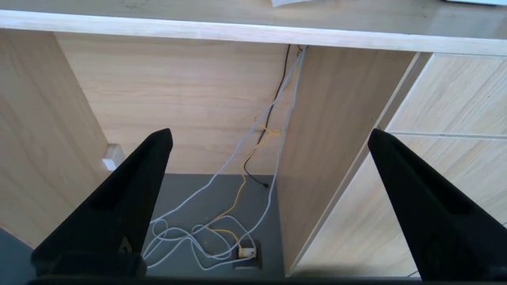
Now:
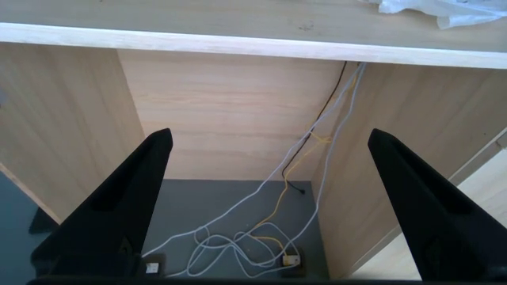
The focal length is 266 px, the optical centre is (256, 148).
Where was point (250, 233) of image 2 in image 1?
[208, 226]
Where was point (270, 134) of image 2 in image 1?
[226, 127]
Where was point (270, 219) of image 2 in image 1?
[230, 212]
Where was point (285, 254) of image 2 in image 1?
[240, 246]
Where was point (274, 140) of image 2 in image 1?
[231, 133]
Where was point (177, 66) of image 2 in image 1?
[121, 58]
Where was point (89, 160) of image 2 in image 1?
[16, 148]
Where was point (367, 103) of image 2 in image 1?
[306, 94]
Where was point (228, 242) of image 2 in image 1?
[185, 235]
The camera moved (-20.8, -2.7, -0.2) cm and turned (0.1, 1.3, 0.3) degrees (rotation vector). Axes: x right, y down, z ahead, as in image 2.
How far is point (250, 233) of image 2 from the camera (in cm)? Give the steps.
Match in image 1: (208, 226)
Lens distortion: small
Corrected for the turn = (208, 226) rotated by (-0.1, -1.3, -0.3) degrees = (202, 227)
Disparity in x = 202 - 250 = -48 px
Pixels from centre = 202 - 256 = -54 px
Depth = (focal length * move right - pixels from centre * move ahead) / disparity = (266 * (-20.8) - (-54) * (-0.2)) / (-48) = (-5532.8 - 10.8) / (-48) = -5543.6 / (-48) = 115.5 cm
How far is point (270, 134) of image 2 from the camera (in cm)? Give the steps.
Match in image 1: (226, 127)
Lens distortion: small
Corrected for the turn = (226, 127) rotated by (-0.1, -1.3, -0.3) degrees = (220, 128)
Disparity in x = 220 - 270 = -50 px
Pixels from centre = 220 - 256 = -36 px
Depth = (focal length * move right - pixels from centre * move ahead) / disparity = (266 * (-20.8) - (-36) * (-0.2)) / (-50) = (-5532.8 - 7.2) / (-50) = -5540 / (-50) = 110.8 cm
